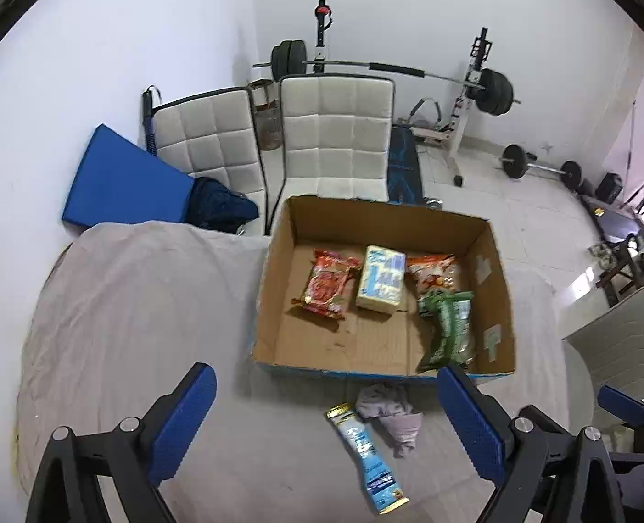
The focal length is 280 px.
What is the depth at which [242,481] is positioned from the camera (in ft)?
0.949

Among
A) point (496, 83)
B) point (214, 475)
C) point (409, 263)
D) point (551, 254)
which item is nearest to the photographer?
point (214, 475)

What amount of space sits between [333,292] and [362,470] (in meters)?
0.264

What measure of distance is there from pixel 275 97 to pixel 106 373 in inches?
76.44

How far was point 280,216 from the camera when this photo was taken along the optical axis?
403mm

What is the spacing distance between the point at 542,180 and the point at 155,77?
2.825 meters

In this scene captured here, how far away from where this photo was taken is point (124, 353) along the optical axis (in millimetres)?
387

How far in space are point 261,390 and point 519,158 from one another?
2273 millimetres

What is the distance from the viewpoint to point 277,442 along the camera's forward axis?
0.327 meters

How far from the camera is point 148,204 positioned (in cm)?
74.0

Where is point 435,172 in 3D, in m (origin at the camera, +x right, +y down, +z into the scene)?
(0.787, -0.634, 1.788)

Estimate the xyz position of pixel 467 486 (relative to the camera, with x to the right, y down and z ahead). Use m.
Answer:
(0.215, 0.325, 0.272)

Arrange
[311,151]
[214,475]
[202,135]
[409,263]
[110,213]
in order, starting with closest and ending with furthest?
[214,475] → [409,263] → [110,213] → [202,135] → [311,151]

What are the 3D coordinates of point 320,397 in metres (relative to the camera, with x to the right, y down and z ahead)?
(-0.003, 0.191, 0.366)

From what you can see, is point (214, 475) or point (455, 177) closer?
point (214, 475)

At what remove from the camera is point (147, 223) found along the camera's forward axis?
545mm

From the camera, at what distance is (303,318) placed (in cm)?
43.0

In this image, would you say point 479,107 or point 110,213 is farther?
point 479,107

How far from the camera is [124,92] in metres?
0.615

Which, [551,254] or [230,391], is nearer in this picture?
[230,391]

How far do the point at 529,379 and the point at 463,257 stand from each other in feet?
0.849

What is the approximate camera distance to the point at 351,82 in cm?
80.8

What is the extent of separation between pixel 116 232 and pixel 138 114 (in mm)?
505
